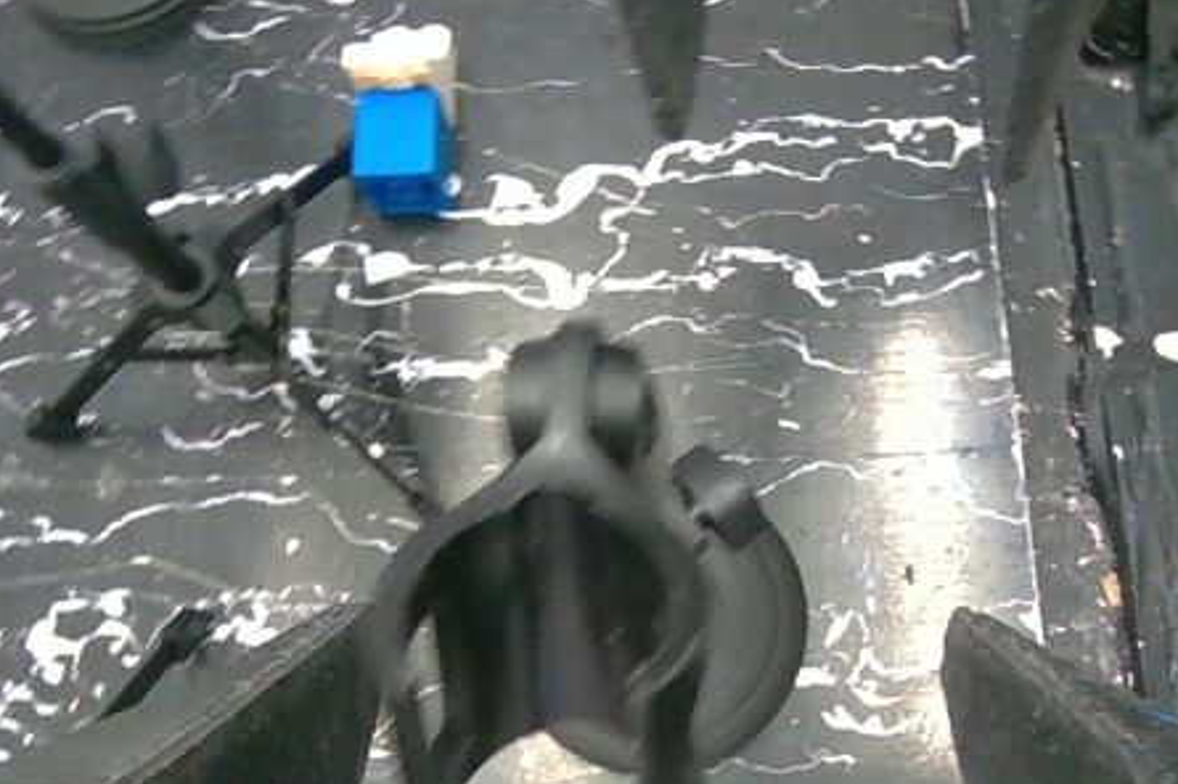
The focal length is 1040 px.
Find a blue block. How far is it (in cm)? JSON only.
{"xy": [403, 136], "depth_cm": 40.9}
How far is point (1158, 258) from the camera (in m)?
0.428
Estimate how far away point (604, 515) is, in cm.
12.6
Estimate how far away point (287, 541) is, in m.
0.409
